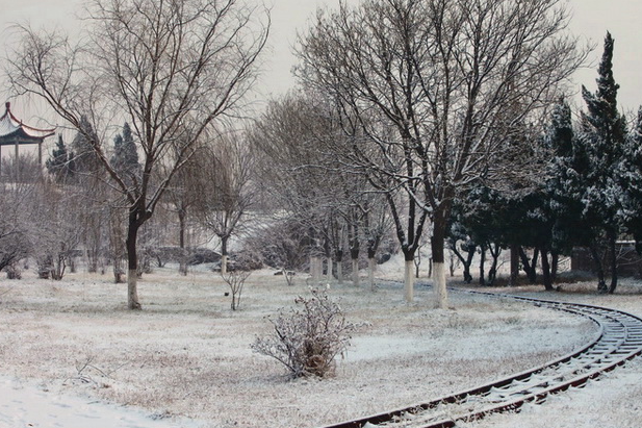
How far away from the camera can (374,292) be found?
40644 mm

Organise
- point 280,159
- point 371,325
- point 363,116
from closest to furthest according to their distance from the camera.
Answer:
point 371,325 → point 363,116 → point 280,159

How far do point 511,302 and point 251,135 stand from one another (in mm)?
33553

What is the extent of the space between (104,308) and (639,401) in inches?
897

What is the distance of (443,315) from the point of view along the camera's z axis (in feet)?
83.2

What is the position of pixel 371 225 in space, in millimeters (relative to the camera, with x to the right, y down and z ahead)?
(3028, 677, 46094)

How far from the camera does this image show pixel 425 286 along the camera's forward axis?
1869 inches

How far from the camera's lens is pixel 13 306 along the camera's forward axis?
2837 centimetres

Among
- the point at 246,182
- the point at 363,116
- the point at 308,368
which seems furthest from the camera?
the point at 246,182

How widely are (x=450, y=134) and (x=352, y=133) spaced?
4.74 meters

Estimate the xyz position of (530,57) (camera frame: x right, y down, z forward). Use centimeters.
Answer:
(749, -559, 2760)

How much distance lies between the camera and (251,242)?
68.6m

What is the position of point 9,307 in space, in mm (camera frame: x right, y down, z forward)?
(-11027, 3316, 27729)

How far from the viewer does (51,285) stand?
128 ft

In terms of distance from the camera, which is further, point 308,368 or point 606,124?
point 606,124

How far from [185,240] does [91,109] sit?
129 ft

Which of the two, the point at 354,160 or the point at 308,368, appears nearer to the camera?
the point at 308,368

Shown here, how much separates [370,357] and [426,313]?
384 inches

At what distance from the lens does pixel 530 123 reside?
32333mm

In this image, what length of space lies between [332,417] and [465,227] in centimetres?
3546

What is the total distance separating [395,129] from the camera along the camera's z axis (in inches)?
1468

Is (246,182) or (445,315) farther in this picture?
(246,182)

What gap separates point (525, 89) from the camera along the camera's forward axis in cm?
2750
